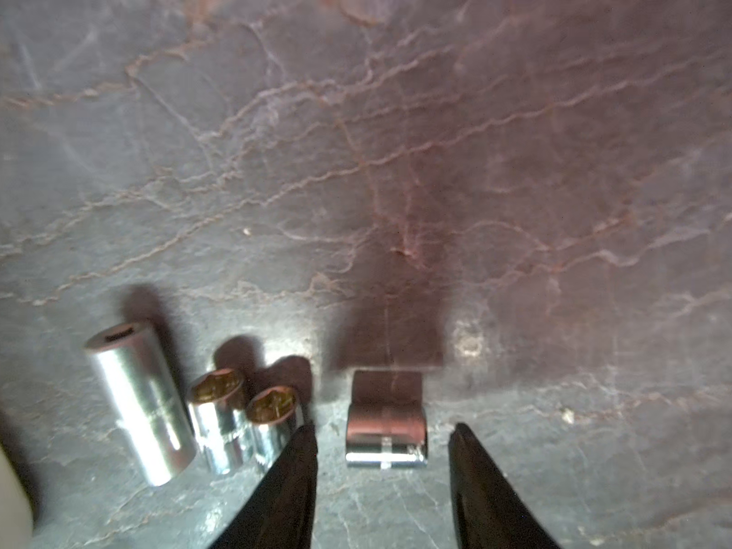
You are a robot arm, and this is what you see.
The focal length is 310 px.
Of the spot at (465,41) and the spot at (338,363), the camera is closer to the spot at (465,41).
The camera is separated from the spot at (74,101) by 8.3 centimeters.
The depth of the spot at (409,259) is 9.2 centimeters.
Measured in 3D, the distance from the spot at (338,363) to the spot at (74,101) is 9.9 centimeters.
Measured in 3D, the distance from the spot at (409,259) to the spot at (465,41) is 5.3 centimeters.
A straight line from the spot at (560,227) to the spot at (438,305) would be 4.1 centimeters long.
From the viewpoint of this photo, the spot at (438,305) is 9.6 centimeters away.
From the viewpoint of this photo, the spot at (302,64) is 7.7 centimeters away.
